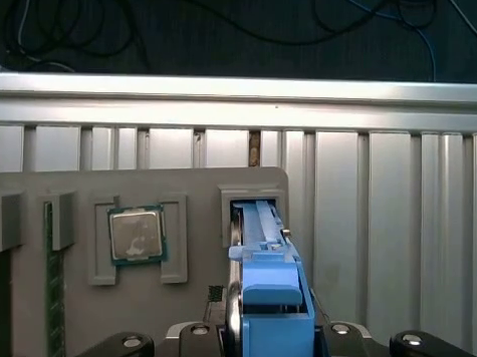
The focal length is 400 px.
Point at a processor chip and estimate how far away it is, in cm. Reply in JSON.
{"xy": [135, 235], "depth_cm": 26.0}
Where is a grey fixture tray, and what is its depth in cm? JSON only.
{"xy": [83, 330], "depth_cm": 26.7}
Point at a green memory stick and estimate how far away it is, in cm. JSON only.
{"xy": [50, 289], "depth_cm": 25.2}
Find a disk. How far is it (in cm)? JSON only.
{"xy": [273, 310], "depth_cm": 11.5}
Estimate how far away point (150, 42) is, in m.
1.116
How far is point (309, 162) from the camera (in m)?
0.288
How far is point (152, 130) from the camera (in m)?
0.282
